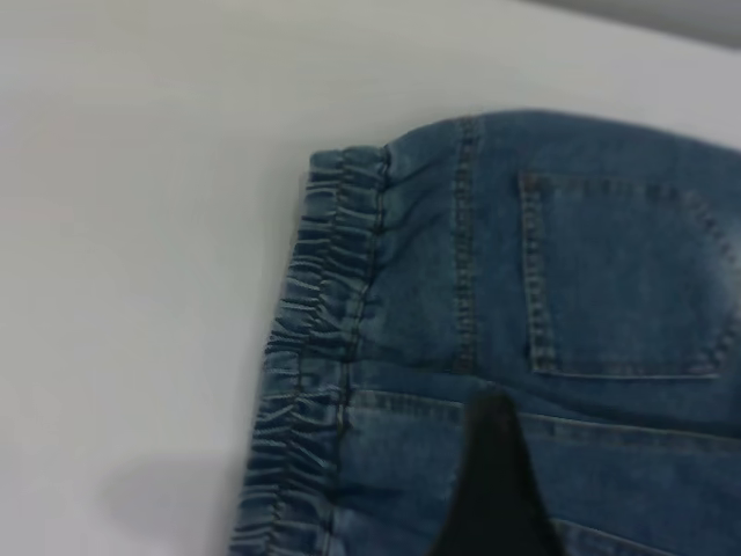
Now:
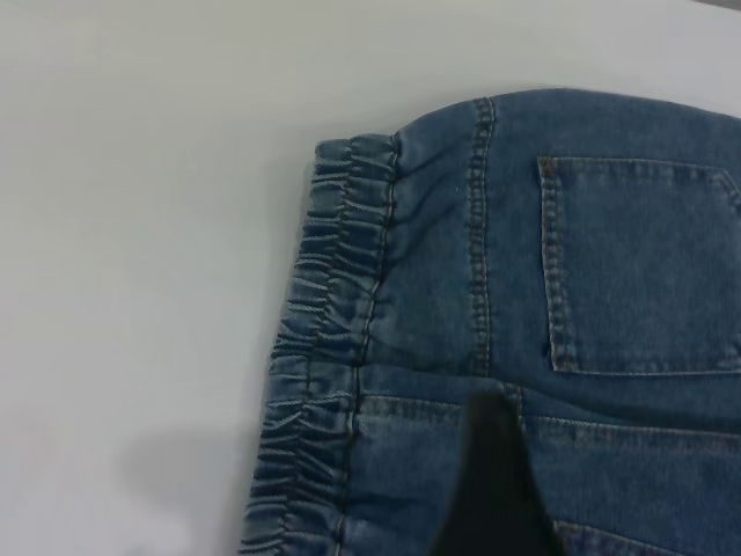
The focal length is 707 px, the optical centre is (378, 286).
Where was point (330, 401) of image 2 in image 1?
[321, 394]
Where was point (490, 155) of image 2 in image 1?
[473, 169]
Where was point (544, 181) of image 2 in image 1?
[524, 194]
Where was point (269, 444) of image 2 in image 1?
[262, 435]
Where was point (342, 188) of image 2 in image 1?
[334, 195]
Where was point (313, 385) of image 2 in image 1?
[304, 379]
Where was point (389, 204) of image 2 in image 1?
[379, 212]
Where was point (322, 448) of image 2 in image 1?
[312, 440]
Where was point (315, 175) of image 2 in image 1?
[309, 182]
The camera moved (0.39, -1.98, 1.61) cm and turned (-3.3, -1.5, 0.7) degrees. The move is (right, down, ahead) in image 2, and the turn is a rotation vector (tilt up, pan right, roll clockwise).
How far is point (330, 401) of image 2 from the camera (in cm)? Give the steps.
Match in image 1: (321, 394)
Lens distortion: small
Without the rotation = (321, 394) rotated by (3.3, 1.5, -0.7) degrees = (341, 353)
Parallax in y = 353 − 401 = -48 px
Pixels from centre = 353 − 286 = 67 px
Depth = (focal length × move down − pixels from centre × move ahead) ÷ parallax = (707 × (-1.98) − 67 × 1.61) ÷ (-48) = (-1399.86 − 107.87) ÷ (-48) = -1507.73 ÷ (-48) = 31.4 cm
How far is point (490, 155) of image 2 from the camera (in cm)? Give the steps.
Match in image 1: (473, 169)
Lens distortion: small
Without the rotation = (473, 169) rotated by (3.3, 1.5, -0.7) degrees = (491, 125)
Parallax in y = 125 − 155 = -30 px
Pixels from centre = 125 − 286 = -161 px
Depth = (focal length × move down − pixels from centre × move ahead) ÷ parallax = (707 × (-1.98) − (-161) × 1.61) ÷ (-30) = (-1399.86 − (-259.21)) ÷ (-30) = -1140.65 ÷ (-30) = 38.0 cm
